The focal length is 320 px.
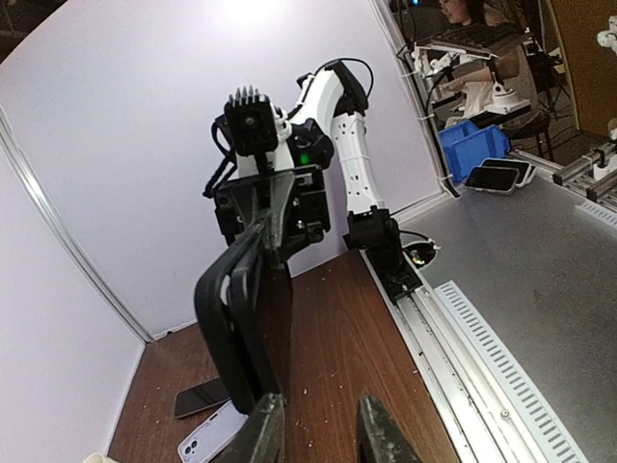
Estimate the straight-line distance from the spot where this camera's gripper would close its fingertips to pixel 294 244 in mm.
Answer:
181

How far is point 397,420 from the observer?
1.274 ft

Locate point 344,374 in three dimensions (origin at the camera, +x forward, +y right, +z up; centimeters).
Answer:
(50.0, 4.4, -21.7)

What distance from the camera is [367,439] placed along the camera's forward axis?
6.8cm

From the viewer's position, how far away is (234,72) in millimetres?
655

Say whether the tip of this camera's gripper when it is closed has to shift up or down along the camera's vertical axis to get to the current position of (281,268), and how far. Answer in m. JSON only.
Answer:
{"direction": "up", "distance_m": 0.035}

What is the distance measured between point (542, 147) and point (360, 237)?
137.9cm

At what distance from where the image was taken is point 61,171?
68.7 centimetres

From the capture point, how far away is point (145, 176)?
2.398 ft

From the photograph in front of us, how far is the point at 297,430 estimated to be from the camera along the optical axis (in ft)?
1.444

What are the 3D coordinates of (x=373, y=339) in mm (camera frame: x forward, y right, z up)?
(536, 96, -167)

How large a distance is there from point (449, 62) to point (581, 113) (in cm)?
252.0

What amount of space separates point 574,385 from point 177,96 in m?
0.908

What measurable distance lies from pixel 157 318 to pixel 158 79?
2.271 ft

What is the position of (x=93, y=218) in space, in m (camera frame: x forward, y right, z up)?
(0.757, -0.622, 0.065)

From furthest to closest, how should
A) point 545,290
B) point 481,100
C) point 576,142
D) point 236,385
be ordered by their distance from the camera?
1. point 576,142
2. point 481,100
3. point 545,290
4. point 236,385

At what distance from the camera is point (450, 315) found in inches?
19.57

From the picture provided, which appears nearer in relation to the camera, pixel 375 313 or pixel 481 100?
pixel 375 313

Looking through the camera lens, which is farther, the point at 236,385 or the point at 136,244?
the point at 136,244

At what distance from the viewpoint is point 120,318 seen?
34.00 inches

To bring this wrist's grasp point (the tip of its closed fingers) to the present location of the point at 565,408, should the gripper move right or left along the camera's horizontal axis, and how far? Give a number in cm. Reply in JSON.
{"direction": "right", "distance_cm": 29.7}

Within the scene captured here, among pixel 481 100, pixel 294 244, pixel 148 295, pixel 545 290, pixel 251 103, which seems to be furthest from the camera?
pixel 481 100

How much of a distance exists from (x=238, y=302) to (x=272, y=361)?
0.105 feet

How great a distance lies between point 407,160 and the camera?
787 millimetres

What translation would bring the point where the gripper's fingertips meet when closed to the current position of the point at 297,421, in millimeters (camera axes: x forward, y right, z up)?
(364, -33, -228)

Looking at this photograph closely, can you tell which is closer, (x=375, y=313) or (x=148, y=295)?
(x=375, y=313)

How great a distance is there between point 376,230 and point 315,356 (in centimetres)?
25.4
